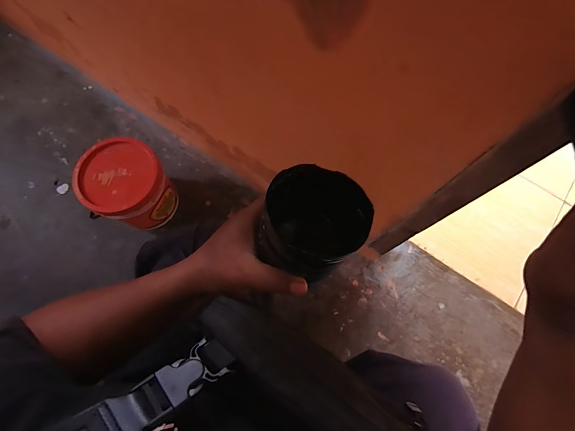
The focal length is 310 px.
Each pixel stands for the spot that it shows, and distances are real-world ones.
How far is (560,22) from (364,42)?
15.7 cm

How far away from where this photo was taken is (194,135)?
908 mm

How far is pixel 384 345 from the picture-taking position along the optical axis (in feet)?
2.706

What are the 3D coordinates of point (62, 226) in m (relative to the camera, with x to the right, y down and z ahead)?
(-0.643, 0.032, 0.896)

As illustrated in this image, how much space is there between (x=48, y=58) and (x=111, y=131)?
26.2cm

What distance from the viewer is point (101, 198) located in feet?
2.416

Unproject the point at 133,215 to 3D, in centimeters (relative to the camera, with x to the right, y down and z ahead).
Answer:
(-37.8, -0.1, 76.8)

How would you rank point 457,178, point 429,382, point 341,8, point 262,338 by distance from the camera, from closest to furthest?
point 262,338
point 341,8
point 457,178
point 429,382

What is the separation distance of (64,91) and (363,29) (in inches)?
43.23

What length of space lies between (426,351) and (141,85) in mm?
1026

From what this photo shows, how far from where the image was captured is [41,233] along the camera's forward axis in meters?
0.909

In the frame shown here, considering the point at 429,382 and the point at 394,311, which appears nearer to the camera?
the point at 429,382

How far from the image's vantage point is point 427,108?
0.339 m

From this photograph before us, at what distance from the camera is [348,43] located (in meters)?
0.332

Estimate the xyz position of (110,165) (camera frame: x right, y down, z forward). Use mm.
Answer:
(-431, -121, 762)

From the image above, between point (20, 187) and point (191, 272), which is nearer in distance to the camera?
point (191, 272)

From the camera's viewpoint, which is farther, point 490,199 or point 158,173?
point 490,199

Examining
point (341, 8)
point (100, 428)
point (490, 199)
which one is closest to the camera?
point (100, 428)

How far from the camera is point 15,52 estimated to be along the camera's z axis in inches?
43.20

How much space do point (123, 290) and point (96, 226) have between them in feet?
2.139

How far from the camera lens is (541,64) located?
244 millimetres

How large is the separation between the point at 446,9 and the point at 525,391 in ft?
1.104

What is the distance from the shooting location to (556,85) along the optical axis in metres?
0.250
